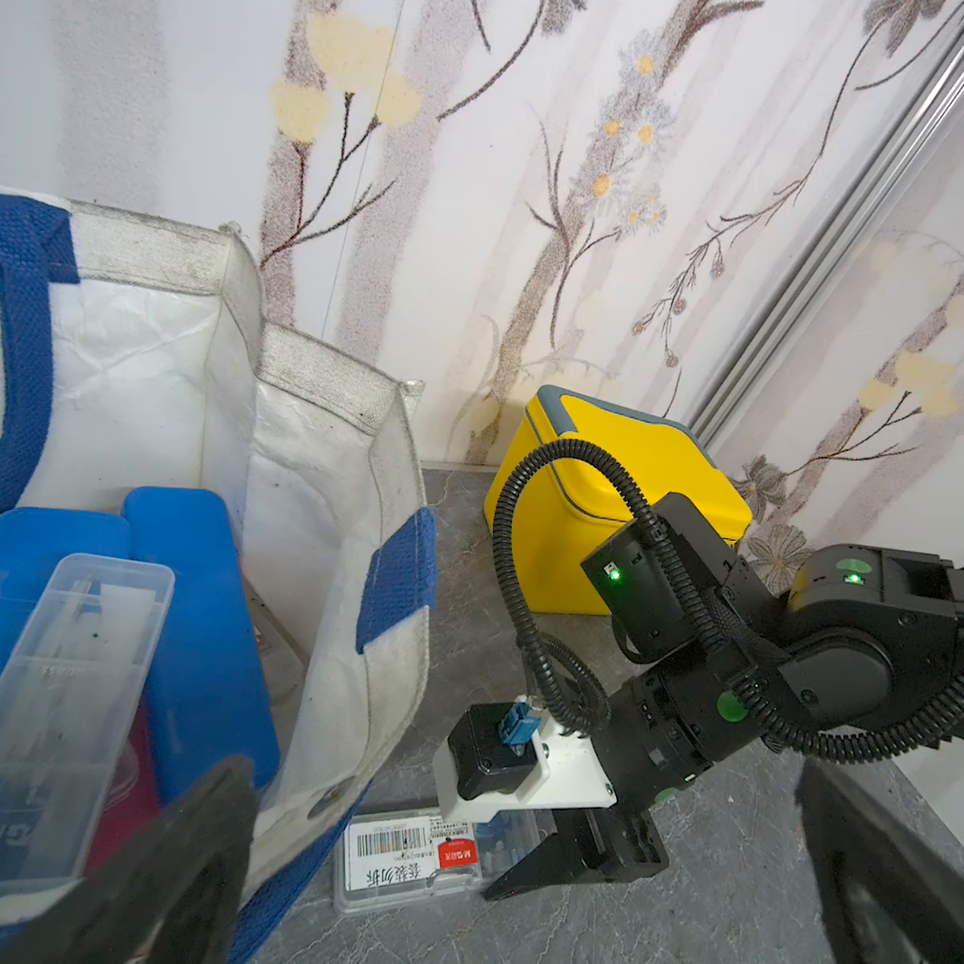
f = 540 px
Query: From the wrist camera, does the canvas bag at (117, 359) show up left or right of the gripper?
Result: left
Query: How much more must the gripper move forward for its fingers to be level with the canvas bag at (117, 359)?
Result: approx. 19.3 centimeters
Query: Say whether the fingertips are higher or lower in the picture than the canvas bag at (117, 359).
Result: lower
